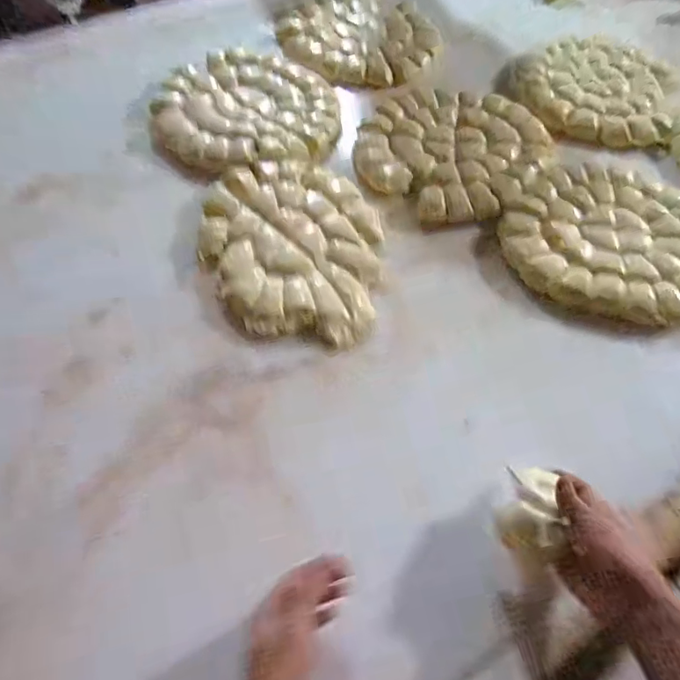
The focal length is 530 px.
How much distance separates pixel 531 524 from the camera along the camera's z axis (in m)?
0.450

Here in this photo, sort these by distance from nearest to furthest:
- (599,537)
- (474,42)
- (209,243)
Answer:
1. (599,537)
2. (209,243)
3. (474,42)

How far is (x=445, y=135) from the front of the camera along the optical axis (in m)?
0.778

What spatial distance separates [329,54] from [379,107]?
0.505ft

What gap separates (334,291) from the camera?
638 mm

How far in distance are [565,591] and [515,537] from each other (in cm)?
5.9

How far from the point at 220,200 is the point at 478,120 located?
16.19 inches

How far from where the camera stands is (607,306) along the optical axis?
62.6cm

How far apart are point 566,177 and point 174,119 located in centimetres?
57.1

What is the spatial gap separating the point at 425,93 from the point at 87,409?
0.676m

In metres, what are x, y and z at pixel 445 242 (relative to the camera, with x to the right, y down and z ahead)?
(0.140, -0.130, 0.691)

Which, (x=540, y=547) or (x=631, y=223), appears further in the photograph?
(x=631, y=223)

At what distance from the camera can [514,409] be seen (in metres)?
0.620

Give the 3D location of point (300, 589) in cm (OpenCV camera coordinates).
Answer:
(-3.0, 19.0, 40.1)

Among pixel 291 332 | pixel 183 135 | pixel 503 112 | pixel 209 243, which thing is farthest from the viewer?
pixel 503 112

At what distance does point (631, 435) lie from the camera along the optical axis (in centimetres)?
58.1

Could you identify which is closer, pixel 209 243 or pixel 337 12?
pixel 209 243

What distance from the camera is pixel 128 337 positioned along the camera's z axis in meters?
0.606

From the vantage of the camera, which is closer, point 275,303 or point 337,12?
point 275,303

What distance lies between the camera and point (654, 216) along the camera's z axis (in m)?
0.705

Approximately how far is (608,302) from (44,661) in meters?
0.681

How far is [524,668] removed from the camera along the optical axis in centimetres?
44.1

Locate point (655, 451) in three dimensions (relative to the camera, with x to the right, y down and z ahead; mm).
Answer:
(341, 120, 564)
